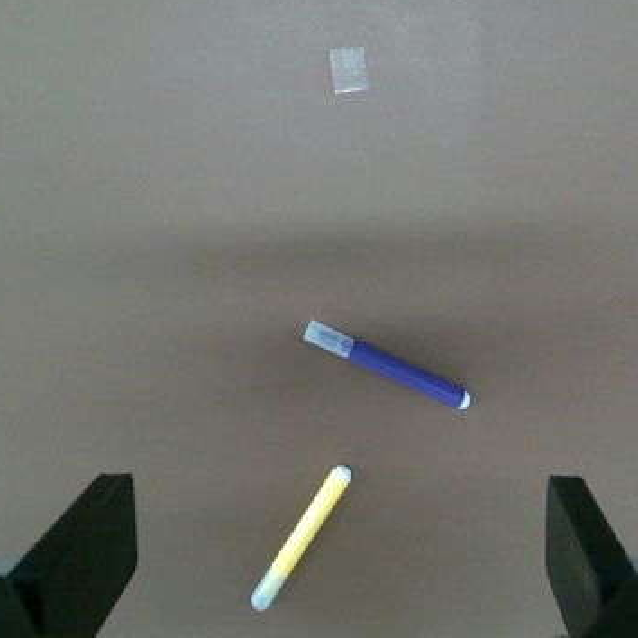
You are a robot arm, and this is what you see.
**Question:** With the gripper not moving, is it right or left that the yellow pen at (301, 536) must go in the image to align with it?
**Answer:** Right.

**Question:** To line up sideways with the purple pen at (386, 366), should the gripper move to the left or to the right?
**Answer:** Right.

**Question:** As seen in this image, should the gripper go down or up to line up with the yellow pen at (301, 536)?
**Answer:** Down.

